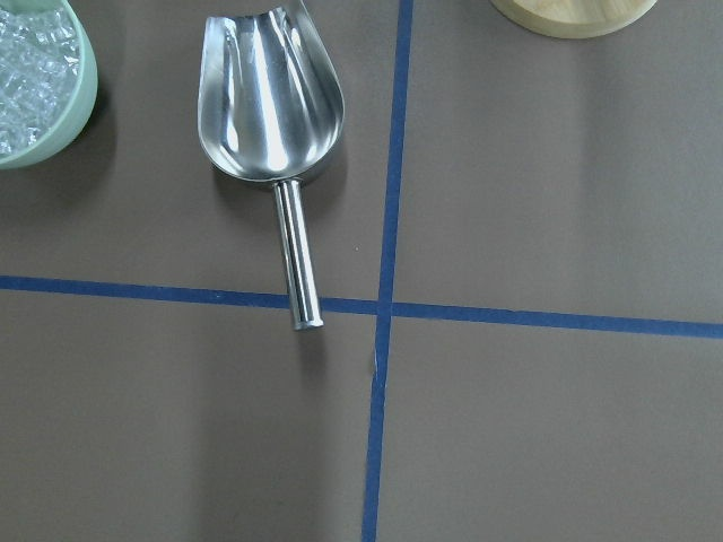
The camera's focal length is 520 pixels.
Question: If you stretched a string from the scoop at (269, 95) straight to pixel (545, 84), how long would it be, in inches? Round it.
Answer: 8 in

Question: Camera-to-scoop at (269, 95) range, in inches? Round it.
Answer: 14 in

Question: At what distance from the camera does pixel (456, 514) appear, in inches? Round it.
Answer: 14 in

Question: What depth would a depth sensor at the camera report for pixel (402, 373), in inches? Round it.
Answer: 14 in

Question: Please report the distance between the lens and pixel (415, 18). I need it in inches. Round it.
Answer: 15 in

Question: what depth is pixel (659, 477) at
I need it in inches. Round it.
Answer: 14 in

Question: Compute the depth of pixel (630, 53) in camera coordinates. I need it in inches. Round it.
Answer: 15 in

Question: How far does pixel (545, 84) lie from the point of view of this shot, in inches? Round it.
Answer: 15 in

